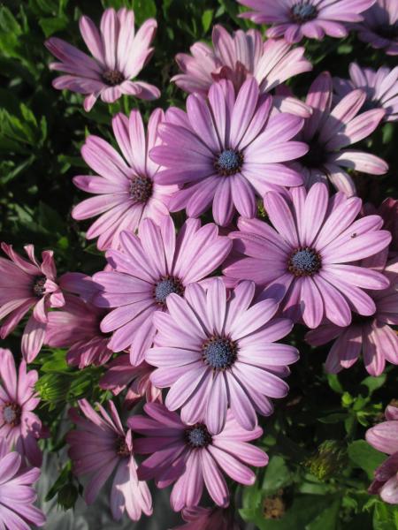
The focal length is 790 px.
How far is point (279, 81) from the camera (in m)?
0.336
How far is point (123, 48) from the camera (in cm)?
38.2
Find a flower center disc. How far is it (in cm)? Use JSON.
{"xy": [219, 352], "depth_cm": 30.0}
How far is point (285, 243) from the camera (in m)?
0.313
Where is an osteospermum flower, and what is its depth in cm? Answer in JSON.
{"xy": [312, 255], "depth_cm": 31.1}
